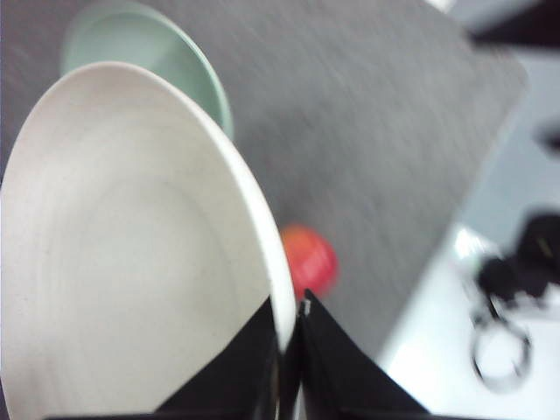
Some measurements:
**Question:** depth of pixel (x=255, y=360)
Answer in mm. Number only.
**Answer:** 84

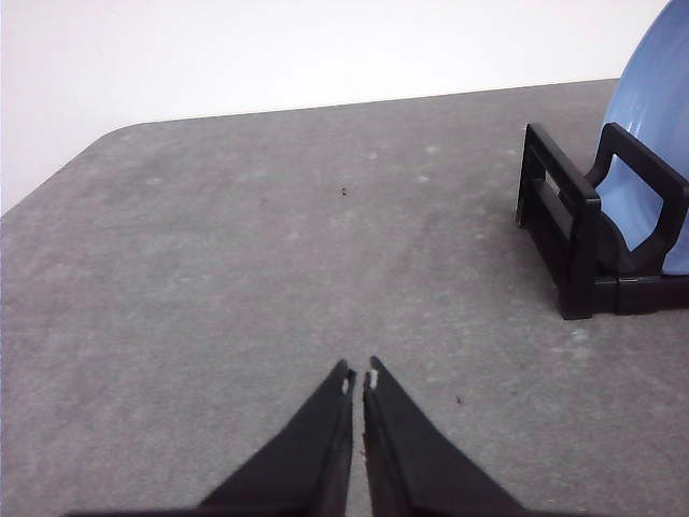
**Question:** depth of pixel (x=318, y=233)
Answer in mm. Number only.
**Answer:** 410

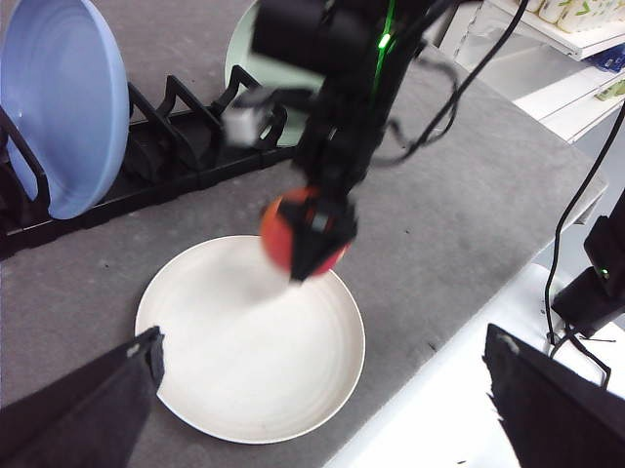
**Question:** depth of pixel (x=562, y=219)
Answer in mm. Number only.
**Answer:** 699

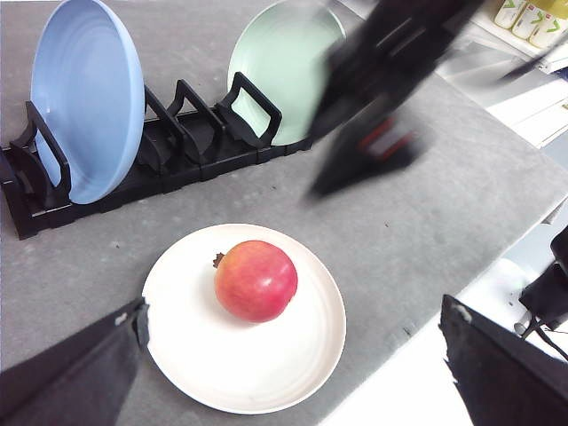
**Question:** depth of pixel (x=461, y=335)
Answer in mm. Number only.
**Answer:** 108

